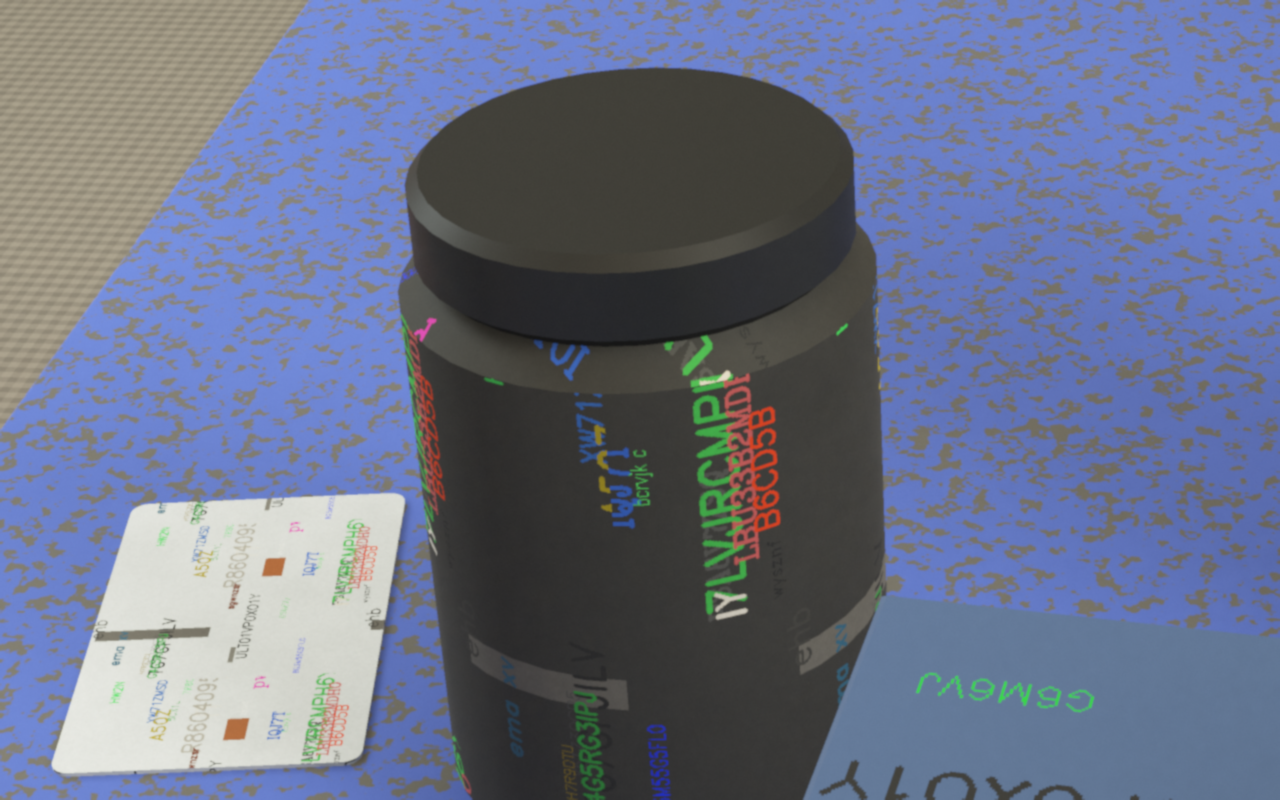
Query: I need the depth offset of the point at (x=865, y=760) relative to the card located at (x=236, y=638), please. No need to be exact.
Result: About -23 cm.
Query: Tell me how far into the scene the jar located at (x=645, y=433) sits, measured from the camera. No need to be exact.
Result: About 43 cm.
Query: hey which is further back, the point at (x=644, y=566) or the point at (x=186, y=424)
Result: The point at (x=186, y=424).
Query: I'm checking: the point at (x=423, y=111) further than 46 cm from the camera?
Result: Yep.
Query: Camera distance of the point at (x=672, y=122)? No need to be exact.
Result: About 46 cm.
